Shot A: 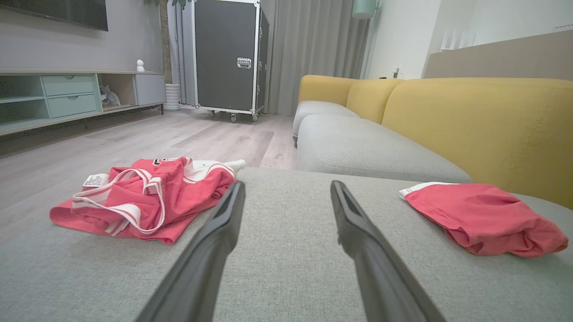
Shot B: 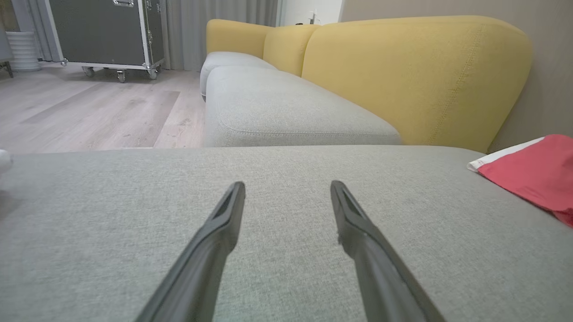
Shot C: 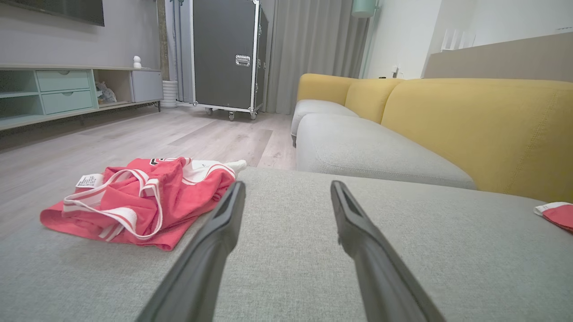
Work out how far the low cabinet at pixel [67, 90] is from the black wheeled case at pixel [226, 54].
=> I'd say 1.48m.
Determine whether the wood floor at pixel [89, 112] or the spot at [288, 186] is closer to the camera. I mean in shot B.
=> The spot at [288, 186], I think.
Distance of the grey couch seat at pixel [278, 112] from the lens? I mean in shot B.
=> Estimated at 0.58m.
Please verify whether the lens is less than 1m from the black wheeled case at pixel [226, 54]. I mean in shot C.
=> nope
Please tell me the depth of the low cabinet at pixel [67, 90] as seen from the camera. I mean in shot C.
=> Maybe 1.54m.
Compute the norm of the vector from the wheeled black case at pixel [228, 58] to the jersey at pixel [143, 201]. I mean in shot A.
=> Around 2.61m.
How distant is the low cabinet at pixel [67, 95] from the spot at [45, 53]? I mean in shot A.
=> Just about 0.50m.
